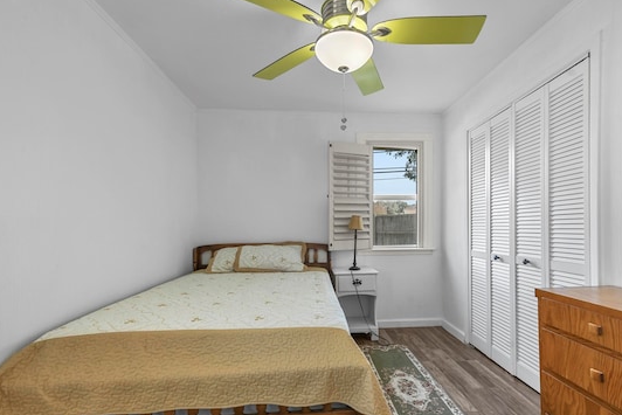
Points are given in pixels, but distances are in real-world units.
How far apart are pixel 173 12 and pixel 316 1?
885mm

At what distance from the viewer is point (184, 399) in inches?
51.1

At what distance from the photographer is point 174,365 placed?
4.45 ft

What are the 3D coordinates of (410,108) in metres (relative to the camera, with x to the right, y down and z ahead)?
(1.11, -1.09, 3.73)

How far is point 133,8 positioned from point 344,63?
4.54ft

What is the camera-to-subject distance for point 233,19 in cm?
221

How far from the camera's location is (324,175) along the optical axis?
3.87 metres

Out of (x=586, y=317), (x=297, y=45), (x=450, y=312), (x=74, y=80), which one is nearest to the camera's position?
(x=586, y=317)

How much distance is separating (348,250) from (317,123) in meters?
1.50

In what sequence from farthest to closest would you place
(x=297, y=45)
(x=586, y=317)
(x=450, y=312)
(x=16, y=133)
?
(x=450, y=312), (x=297, y=45), (x=16, y=133), (x=586, y=317)

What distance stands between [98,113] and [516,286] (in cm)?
310

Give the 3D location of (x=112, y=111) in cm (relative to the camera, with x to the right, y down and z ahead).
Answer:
(-129, -62, 233)

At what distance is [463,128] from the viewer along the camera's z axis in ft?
11.1

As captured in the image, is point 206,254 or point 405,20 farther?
point 206,254

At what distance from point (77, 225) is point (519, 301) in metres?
2.95

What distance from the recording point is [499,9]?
203 centimetres

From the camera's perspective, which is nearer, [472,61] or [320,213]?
[472,61]

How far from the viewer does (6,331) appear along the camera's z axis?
148 centimetres

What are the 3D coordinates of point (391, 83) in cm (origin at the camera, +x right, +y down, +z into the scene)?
(73, -112, 309)

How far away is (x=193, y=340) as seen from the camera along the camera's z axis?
1.48 m

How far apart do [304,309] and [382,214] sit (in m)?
2.29

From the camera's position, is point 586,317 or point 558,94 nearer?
point 586,317

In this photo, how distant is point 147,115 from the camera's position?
2.81m
